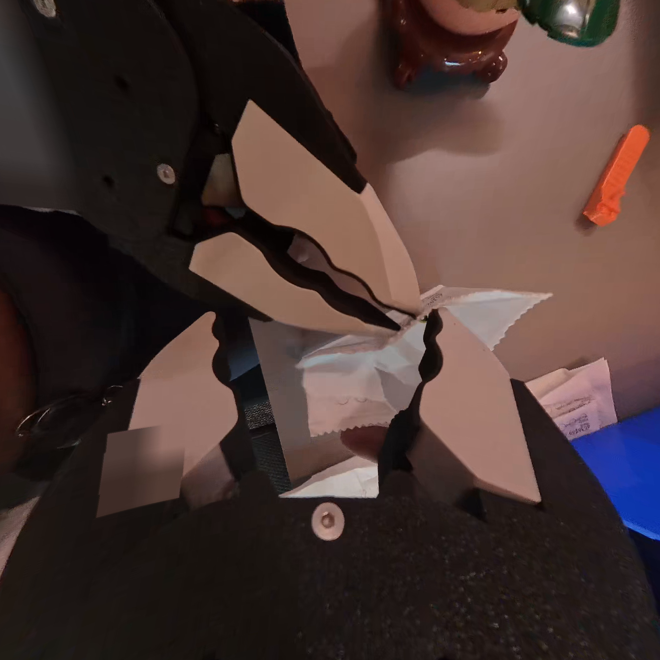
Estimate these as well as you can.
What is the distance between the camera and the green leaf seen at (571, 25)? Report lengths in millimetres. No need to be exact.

87 mm

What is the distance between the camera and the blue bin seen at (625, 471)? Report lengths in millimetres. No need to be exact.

164 mm

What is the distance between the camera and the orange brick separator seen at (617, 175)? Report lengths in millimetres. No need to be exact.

193 mm

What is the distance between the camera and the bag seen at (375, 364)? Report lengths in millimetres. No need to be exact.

148 mm

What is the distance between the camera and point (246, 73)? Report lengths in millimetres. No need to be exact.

75 mm

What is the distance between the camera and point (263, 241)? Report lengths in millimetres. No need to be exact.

107 mm

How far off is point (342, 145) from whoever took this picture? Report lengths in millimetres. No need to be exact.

83 mm

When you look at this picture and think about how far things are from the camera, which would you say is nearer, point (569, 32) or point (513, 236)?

point (569, 32)

